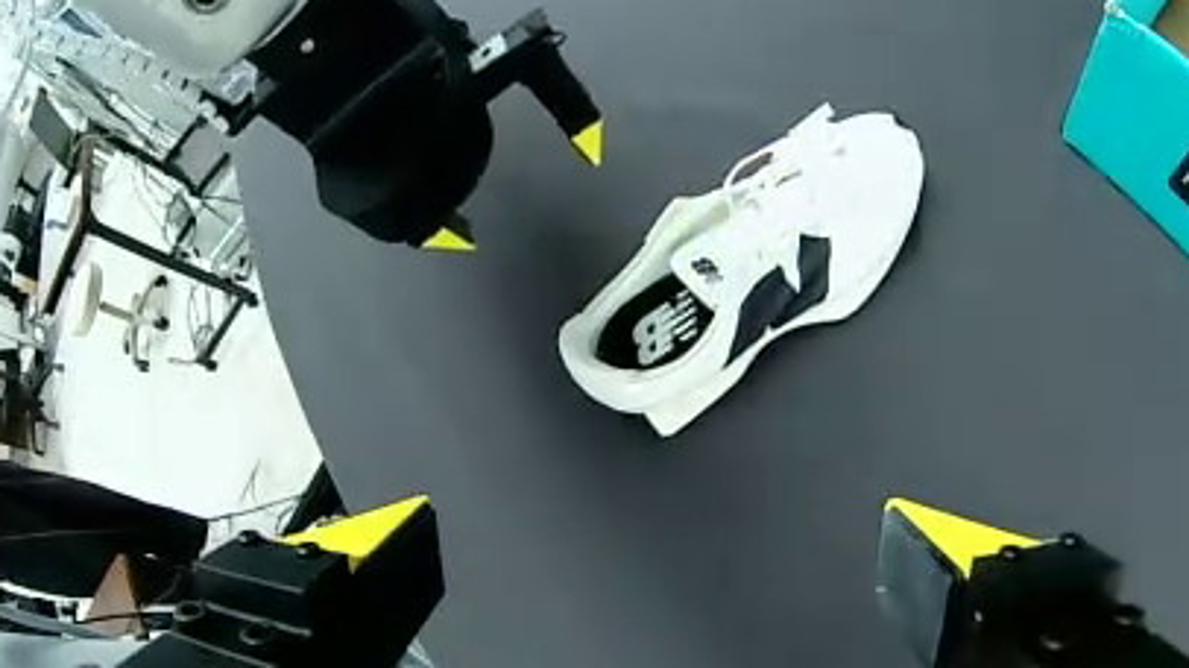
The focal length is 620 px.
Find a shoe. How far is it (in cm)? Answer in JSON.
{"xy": [777, 253], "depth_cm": 39.1}
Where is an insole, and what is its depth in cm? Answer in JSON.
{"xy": [660, 326], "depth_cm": 42.3}
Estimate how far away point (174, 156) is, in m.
1.508
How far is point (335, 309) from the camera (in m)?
0.596
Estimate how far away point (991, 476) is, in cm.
35.8
